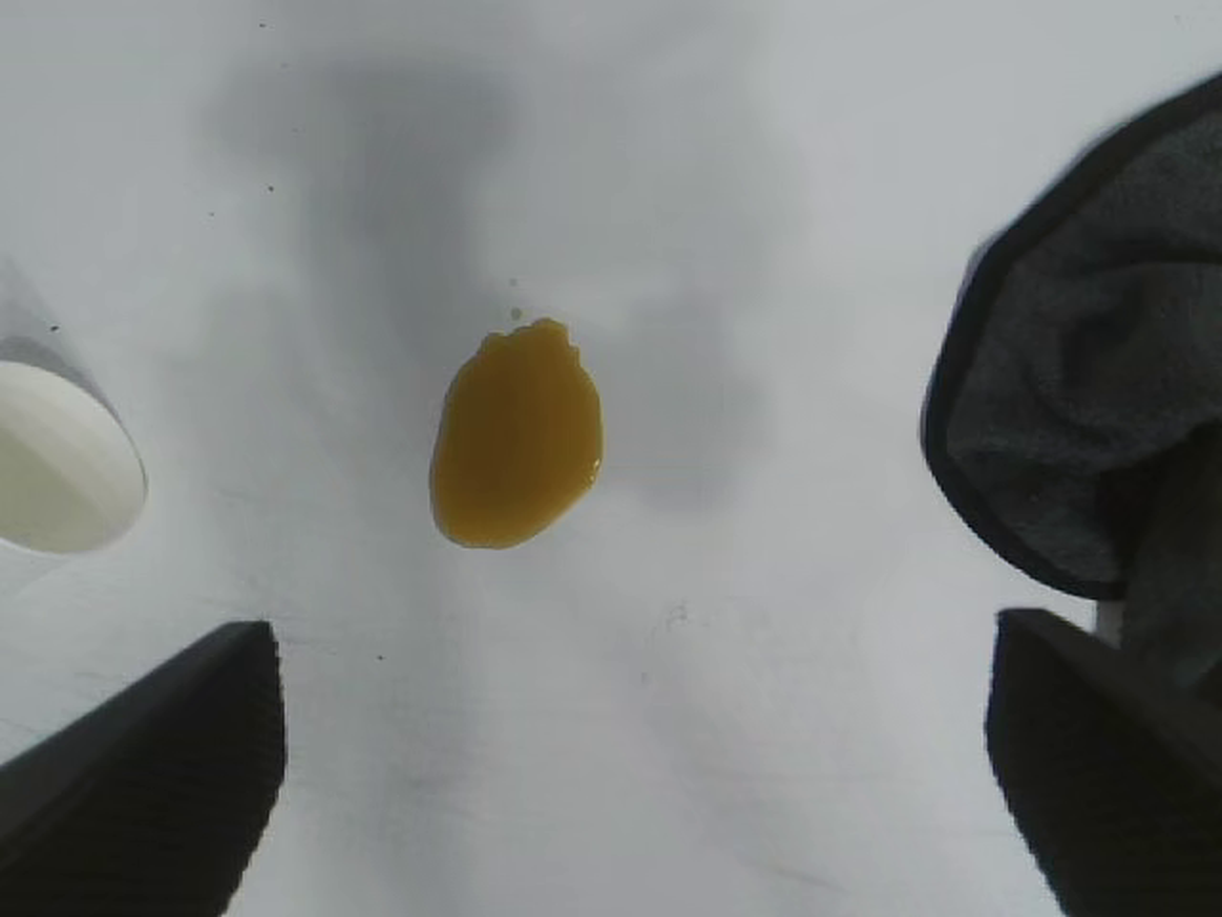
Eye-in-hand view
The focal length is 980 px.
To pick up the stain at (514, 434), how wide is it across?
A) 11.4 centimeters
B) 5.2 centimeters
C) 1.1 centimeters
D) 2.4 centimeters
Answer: B
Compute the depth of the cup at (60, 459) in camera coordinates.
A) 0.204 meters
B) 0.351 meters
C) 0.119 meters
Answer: B
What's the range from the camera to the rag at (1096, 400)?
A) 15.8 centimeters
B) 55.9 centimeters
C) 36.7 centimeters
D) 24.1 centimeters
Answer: D
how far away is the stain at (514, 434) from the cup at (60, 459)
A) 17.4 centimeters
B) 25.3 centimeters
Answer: A
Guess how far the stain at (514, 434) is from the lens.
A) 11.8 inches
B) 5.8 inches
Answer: A
